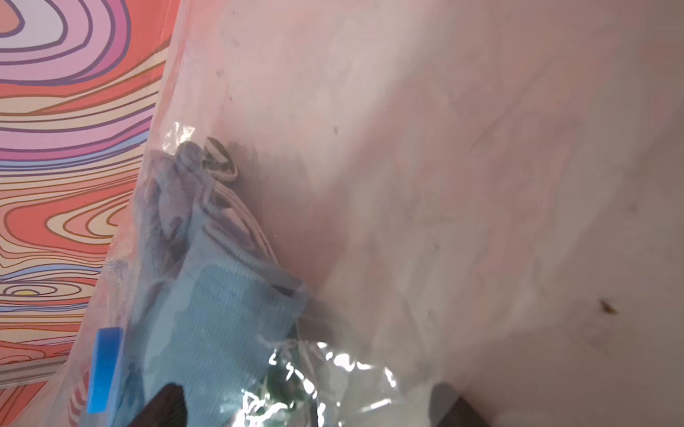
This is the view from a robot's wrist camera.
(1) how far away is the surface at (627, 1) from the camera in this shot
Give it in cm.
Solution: About 7.7 centimetres.
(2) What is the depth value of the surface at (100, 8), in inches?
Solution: About 13.1 inches.
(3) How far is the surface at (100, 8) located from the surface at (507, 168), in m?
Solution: About 0.424 metres.
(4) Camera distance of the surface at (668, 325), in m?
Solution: About 0.072 metres.
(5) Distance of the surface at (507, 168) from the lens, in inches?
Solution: About 3.7 inches.
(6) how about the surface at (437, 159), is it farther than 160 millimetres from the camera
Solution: No.
